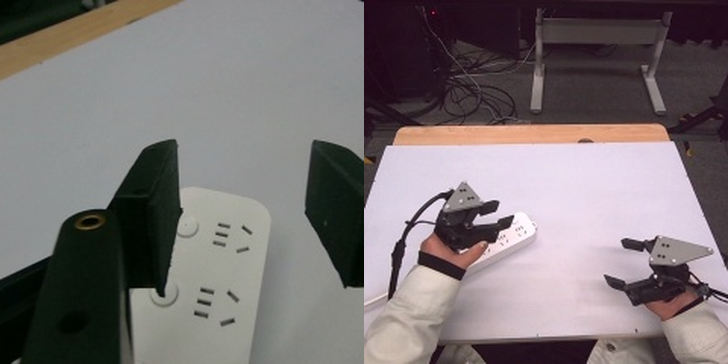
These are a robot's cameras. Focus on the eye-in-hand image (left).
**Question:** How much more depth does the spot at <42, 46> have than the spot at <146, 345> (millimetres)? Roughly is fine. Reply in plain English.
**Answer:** The additional distance from the camera to the spot at <42, 46>, beyond the spot at <146, 345>, is 252 mm.

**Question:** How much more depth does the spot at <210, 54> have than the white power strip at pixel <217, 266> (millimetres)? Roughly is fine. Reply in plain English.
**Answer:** The additional distance from the camera to the spot at <210, 54>, beyond the white power strip at pixel <217, 266>, is 188 mm.

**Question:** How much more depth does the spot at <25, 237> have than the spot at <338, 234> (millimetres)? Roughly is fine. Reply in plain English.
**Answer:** The additional distance from the camera to the spot at <25, 237>, beyond the spot at <338, 234>, is 161 mm.

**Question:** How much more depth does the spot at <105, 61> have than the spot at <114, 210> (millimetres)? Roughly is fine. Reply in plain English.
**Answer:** The additional distance from the camera to the spot at <105, 61>, beyond the spot at <114, 210>, is 298 mm.

